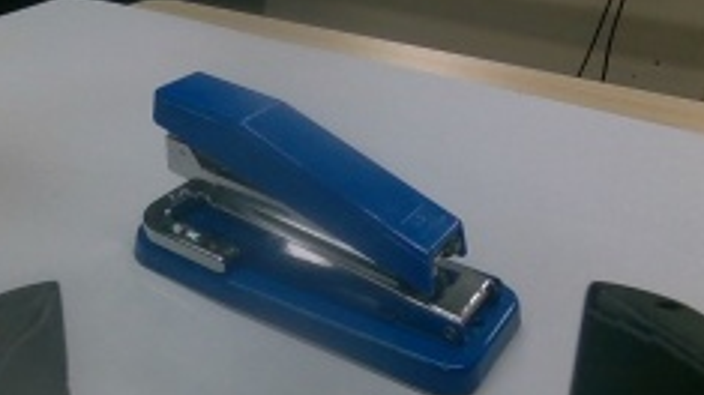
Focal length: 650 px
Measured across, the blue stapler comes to 6 centimetres.
